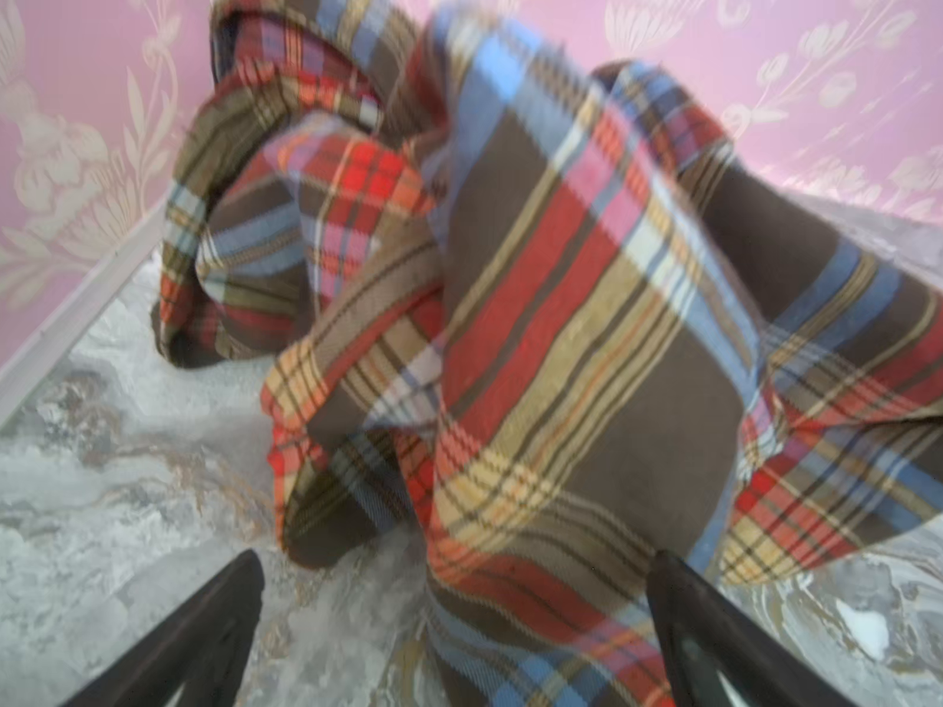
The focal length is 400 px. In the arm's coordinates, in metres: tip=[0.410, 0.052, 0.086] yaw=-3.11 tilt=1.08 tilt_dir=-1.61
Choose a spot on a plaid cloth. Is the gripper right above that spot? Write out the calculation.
Plaid cloth: pixel (567, 319)
Where the gripper would land: (451, 576)
Offset right in the picture ~ 0.015 m
Offset up in the picture ~ 0.035 m
Picture right, in the arm's axes = (cos(yaw), sin(yaw)) = (cos(-3.11), sin(-3.11)) = (-1.000, -0.032)
Picture up, in the arm's axes = (-sin(yaw), cos(yaw)) = (0.032, -1.000)
Move = offset right * picture right + offset up * picture up = 0.015 * (-1.000, -0.032) + 0.035 * (0.032, -1.000) = (-0.014, -0.035) m
New position = tip + move = (0.410, 0.052) + (-0.014, -0.035) = (0.396, 0.017) m
Length of the move = sqrt((-0.014)**2 + (-0.035)**2) = 0.038 m
Lined up (within 0.02 m)? 0.038 >= 0.02, so no
